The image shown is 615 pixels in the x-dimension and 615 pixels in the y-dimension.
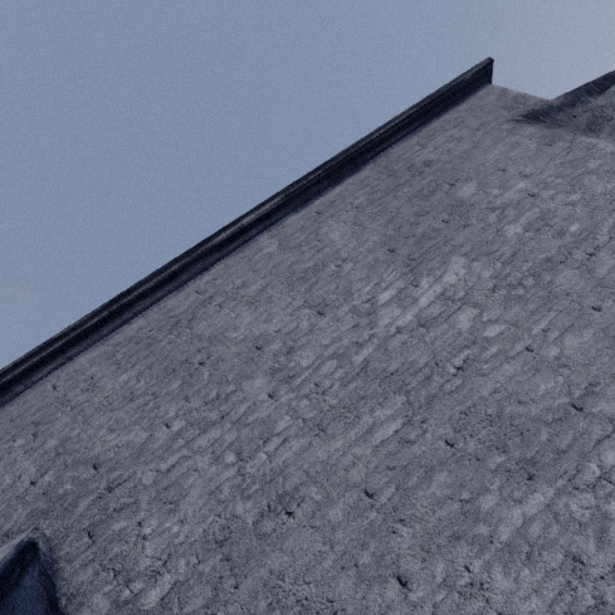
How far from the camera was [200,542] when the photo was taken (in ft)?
9.40

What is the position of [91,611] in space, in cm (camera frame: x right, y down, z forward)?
(-142, 201, 282)

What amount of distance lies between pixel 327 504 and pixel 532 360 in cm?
184

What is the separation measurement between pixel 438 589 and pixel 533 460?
0.99 m

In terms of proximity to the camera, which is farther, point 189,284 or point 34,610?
point 189,284

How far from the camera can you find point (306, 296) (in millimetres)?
3966

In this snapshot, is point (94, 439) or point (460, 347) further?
point (94, 439)

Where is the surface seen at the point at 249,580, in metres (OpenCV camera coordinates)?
(-0.36, 1.74, 2.63)

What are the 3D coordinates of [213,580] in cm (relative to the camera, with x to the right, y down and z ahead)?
(-60, 177, 270)

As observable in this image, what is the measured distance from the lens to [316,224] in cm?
458

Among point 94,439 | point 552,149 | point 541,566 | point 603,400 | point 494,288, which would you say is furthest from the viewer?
point 552,149

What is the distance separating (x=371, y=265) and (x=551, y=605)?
2.84 meters

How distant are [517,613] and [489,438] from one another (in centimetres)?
96

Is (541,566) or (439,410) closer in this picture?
(541,566)

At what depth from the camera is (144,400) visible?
12.3 ft

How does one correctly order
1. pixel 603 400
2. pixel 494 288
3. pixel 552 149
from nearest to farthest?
1. pixel 603 400
2. pixel 494 288
3. pixel 552 149

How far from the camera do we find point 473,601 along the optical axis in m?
2.21

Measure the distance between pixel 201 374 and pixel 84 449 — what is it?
3.69 ft

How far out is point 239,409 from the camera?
342cm

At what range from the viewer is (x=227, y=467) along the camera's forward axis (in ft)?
10.3

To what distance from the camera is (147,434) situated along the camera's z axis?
353 centimetres

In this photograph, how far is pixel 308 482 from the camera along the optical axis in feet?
9.47

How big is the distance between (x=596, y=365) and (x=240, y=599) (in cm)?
288
